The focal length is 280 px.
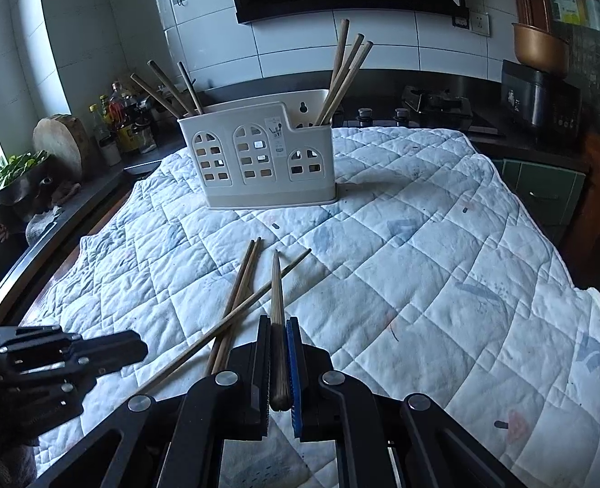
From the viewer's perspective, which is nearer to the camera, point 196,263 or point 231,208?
point 196,263

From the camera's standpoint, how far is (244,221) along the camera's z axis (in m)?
0.363

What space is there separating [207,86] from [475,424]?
134.0 cm

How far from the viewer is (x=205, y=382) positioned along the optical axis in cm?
7.2

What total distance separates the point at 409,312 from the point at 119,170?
0.912 meters

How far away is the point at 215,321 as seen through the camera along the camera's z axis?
0.240 m

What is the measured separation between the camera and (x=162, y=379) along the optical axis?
0.194 meters

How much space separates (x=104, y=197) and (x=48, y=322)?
0.553 metres

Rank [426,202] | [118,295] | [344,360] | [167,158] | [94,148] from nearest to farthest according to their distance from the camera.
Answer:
[344,360] < [118,295] < [426,202] < [167,158] < [94,148]

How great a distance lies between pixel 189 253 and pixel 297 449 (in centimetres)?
25.3

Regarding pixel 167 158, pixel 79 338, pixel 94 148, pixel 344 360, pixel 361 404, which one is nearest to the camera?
pixel 361 404

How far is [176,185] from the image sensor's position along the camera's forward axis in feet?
1.609

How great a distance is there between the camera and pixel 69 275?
334 mm

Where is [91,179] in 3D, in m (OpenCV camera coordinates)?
(-0.719, -0.238, 0.756)

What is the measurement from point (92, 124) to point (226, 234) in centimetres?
100.0

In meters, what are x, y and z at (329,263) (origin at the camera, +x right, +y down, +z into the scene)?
(0.030, 0.019, 0.284)

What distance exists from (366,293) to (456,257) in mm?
113

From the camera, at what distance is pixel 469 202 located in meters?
0.336

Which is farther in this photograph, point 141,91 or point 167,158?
point 141,91

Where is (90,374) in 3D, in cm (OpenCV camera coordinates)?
(-11.8, 7.4, 11.3)

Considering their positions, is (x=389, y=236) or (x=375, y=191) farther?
(x=375, y=191)

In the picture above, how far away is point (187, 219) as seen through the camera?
15.16 inches

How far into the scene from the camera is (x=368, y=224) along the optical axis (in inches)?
12.87
